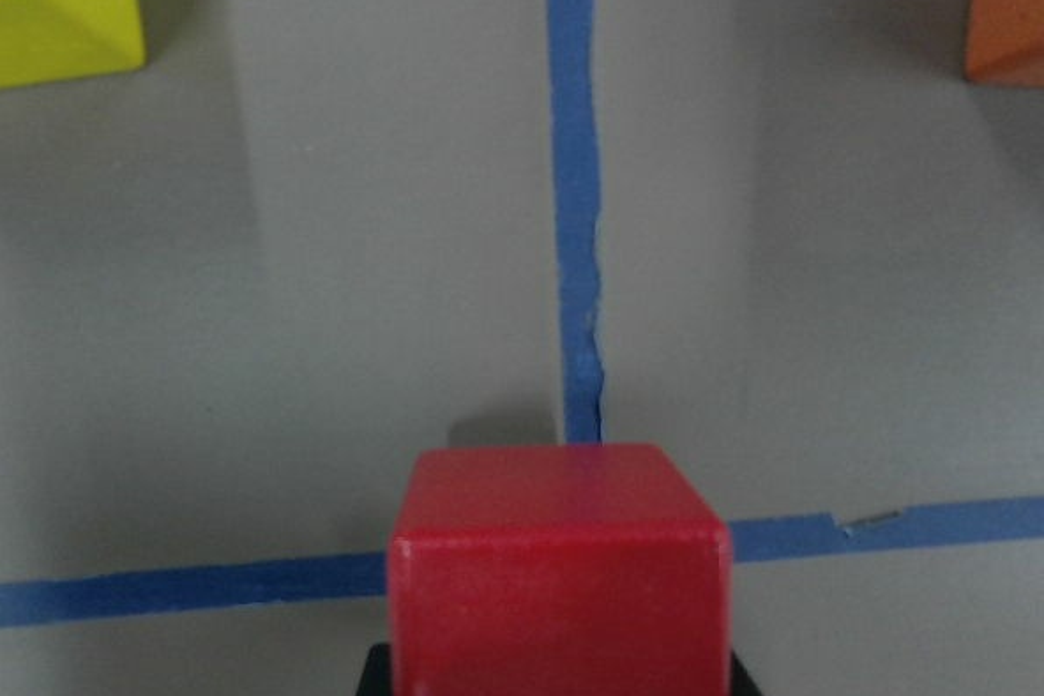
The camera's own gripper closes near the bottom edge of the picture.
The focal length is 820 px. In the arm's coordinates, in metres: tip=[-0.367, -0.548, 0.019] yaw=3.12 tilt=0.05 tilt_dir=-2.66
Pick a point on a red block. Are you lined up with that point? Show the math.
Red block: pixel (559, 574)
Where the gripper would land: (547, 687)
Offset right in the image ≈ -0.002 m
Offset up in the image ≈ 0.037 m
Image right, in the arm's axes = (cos(yaw), sin(yaw)) = (cos(3.12), sin(3.12)) = (-1.000, 0.022)
Image up, in the arm's axes = (-sin(yaw), cos(yaw)) = (-0.022, -1.000)
Move = offset right · image right + offset up · image up = -0.002 · (-1.000, 0.022) + 0.037 · (-0.022, -1.000) = (0.001, -0.037) m
Goal = tip + move = (-0.367, -0.548) + (0.001, -0.037) = (-0.366, -0.585) m
Distance to move = √(0.001² + (-0.037)²) = 0.037 m
Lined up (within 0.02 m)? 0.037 ≥ 0.02, so no
